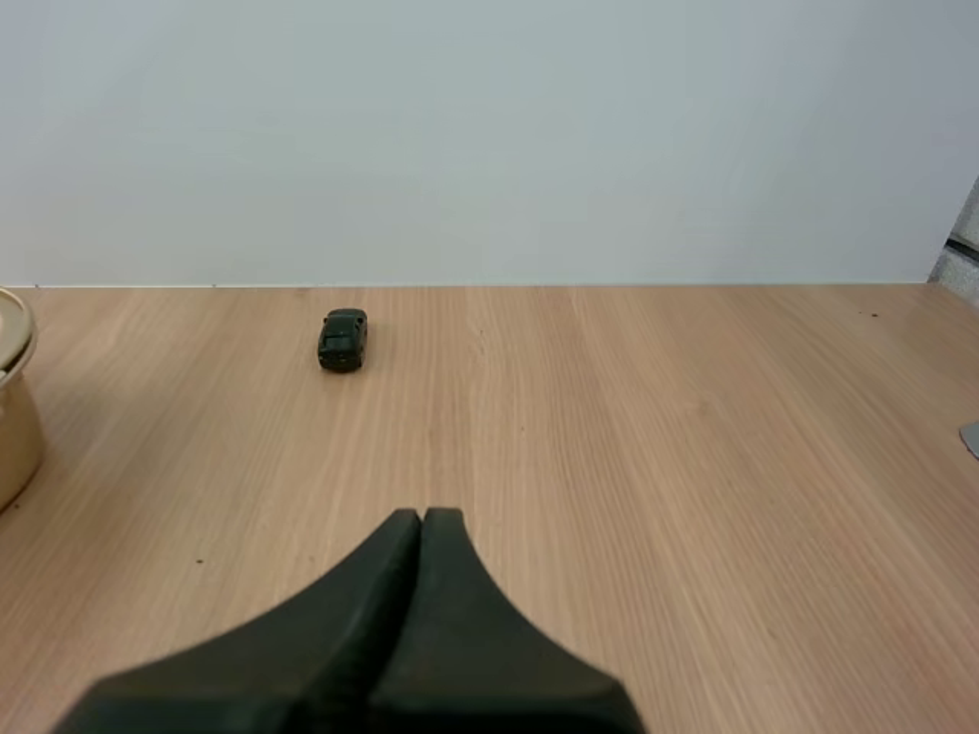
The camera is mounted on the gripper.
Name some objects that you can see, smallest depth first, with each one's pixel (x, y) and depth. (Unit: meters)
1. beige container: [20, 427]; 0.287 m
2. black toy car: [341, 341]; 0.378 m

